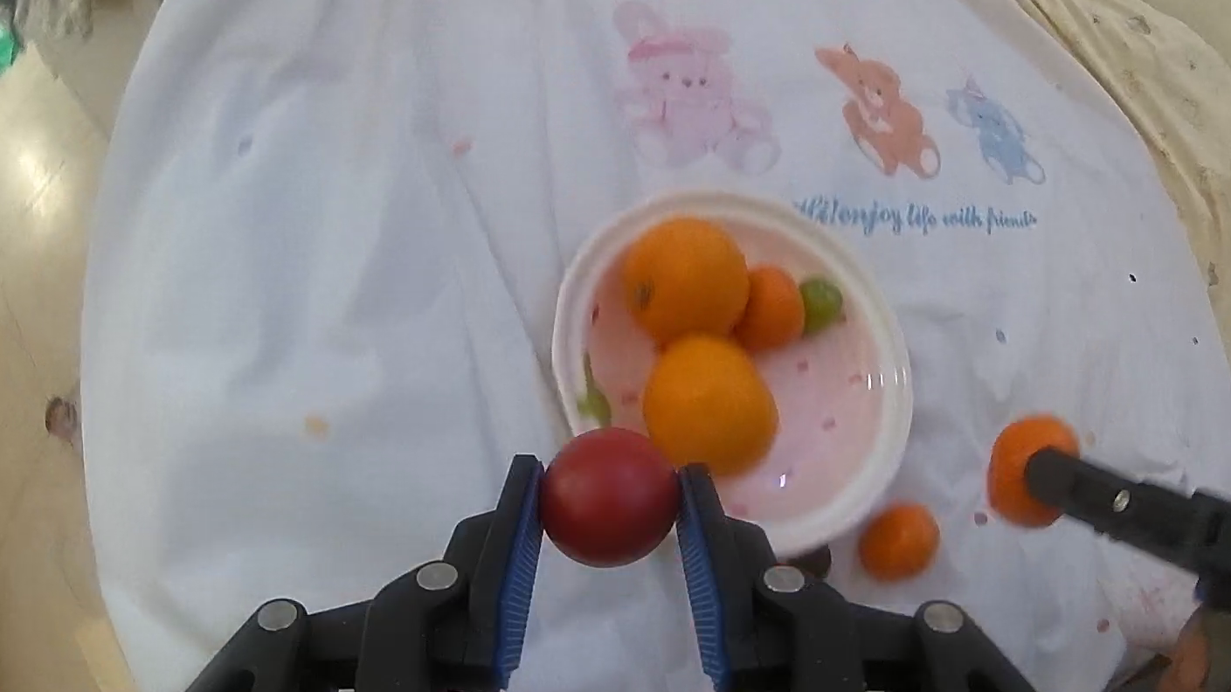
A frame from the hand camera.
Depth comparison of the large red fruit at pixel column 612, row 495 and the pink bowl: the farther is the pink bowl.
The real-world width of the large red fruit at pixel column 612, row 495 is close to 3.0 centimeters.
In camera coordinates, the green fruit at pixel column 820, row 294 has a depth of 27.9 centimeters.
